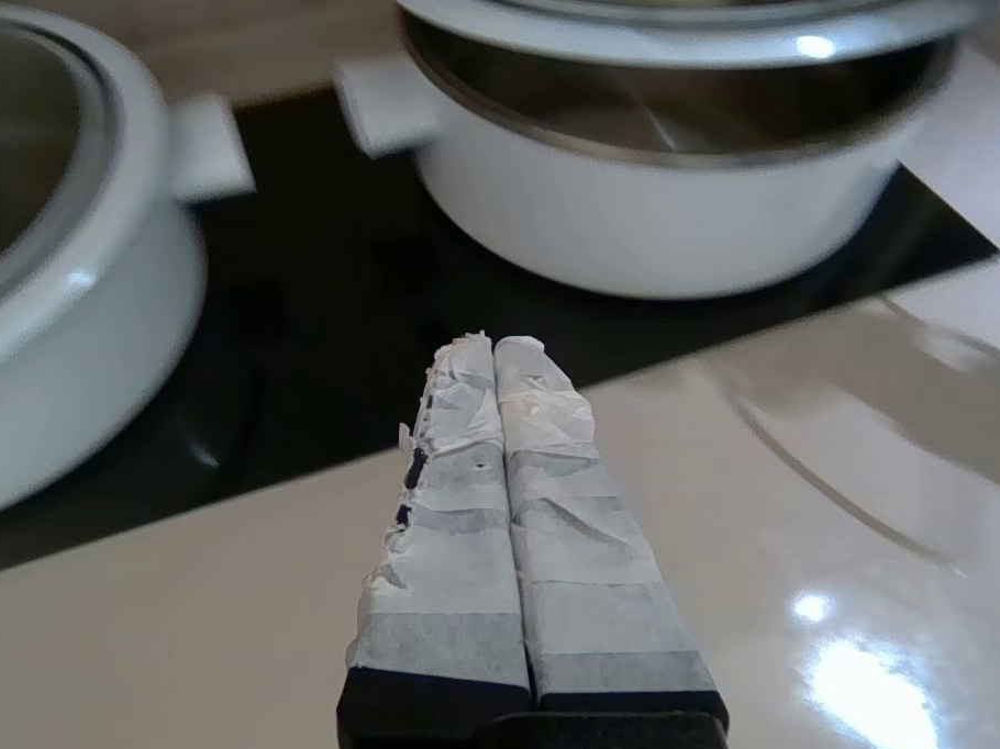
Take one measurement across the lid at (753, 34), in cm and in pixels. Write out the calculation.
True span ≈ 21.9 cm
Endpoints: (458, 34), (952, 34)
Span in pixels = 952 − 458 = 494 px
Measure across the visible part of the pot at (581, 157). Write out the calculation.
True span ≈ 29.9 cm
Endpoints: (363, 148), (892, 172)
Span in pixels = √((892 − 363)² + (172 − 148)²) = 530 px
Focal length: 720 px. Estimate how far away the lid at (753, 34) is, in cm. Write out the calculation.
Distance from the camera = focal length × true span ÷ span in pixels = 720 × 21.9 ÷ 494 = 31.9 cm
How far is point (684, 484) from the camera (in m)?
0.39
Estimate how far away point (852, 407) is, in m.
0.40
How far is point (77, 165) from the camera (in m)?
0.36
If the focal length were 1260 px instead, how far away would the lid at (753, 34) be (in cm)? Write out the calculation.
Distance from the camera = focal length × true span ÷ span in pixels = 1260 × 21.9 ÷ 494 = 55.9 cm
